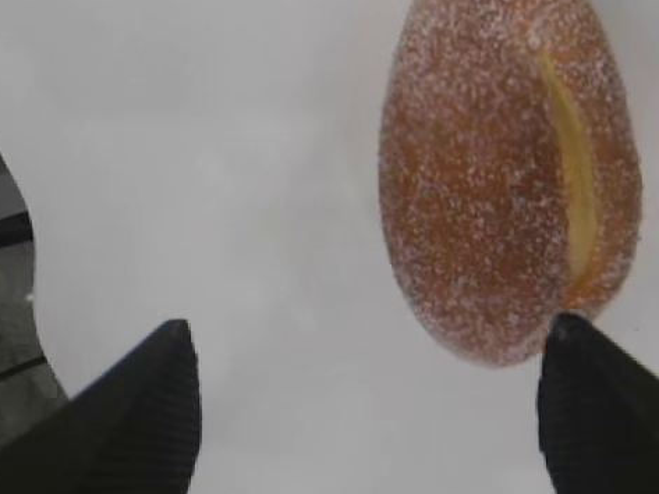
depth reading for the bread at (x=509, y=144) (cm) = 14.2
closer one (the spot at (x=18, y=458), the spot at (x=195, y=16)) = spot at (x=18, y=458)
distance from the spot at (x=231, y=75) to the bread at (x=509, y=144) (cm) = 10.0
distance between the spot at (x=18, y=458) and the spot at (x=160, y=84) (cm) = 15.4
closer to viewer the spot at (x=647, y=112) vs the spot at (x=482, y=394) = spot at (x=647, y=112)
point-to-point distance the spot at (x=482, y=394)–the spot at (x=647, y=112) (cm) = 10.8
